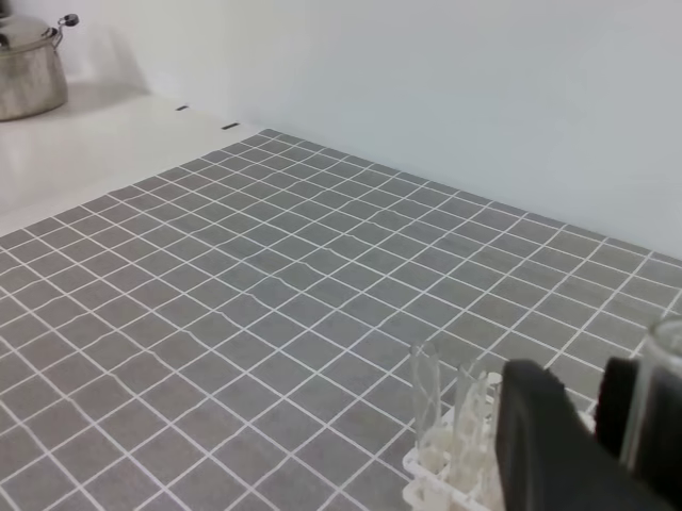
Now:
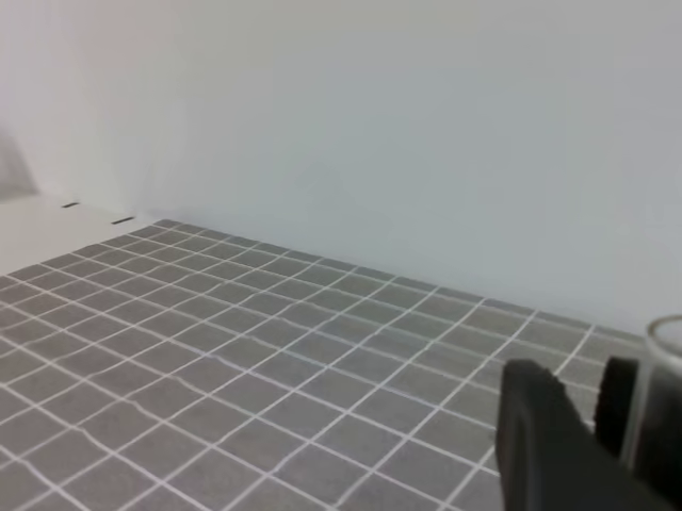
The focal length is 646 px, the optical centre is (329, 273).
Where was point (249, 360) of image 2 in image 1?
[352, 252]
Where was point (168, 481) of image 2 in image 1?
[313, 329]
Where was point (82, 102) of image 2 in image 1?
[197, 22]
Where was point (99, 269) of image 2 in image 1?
[227, 174]
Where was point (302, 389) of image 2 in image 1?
[392, 276]
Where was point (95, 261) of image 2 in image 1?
[221, 166]
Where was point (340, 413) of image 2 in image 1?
[419, 294]
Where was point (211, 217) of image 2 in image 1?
[307, 130]
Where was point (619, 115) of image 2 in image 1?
[641, 85]
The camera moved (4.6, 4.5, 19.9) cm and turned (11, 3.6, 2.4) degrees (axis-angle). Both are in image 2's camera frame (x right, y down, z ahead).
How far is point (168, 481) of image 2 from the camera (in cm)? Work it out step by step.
Match in image 1: (313, 329)
Lens distortion: small
With the camera's turn undone = (313, 329) rotated by (-11, -3.6, -2.4) degrees = (276, 460)
Parallax in x = 276 - 168 = 108 px
Pixels from centre = 276 - 329 = -53 px
Depth = (focal length * move right - pixels from centre * move ahead) / parallax = (646 * 4.6 - (-53) * 19.9) / 108 = (2971.6 - (-1054.7)) / 108 = 4026.3 / 108 = 37.3 cm
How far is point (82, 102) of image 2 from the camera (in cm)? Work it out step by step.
Match in image 1: (197, 22)
Lens distortion: small
With the camera's turn undone = (197, 22) rotated by (-11, -3.6, -2.4) degrees = (155, 160)
Parallax in x = 155 - 82 = 73 px
Pixels from centre = 155 - 329 = -174 px
Depth = (focal length * move right - pixels from centre * move ahead) / parallax = (646 * 4.6 - (-174) * 19.9) / 73 = (2971.6 - (-3462.6)) / 73 = 6434.2 / 73 = 88.1 cm
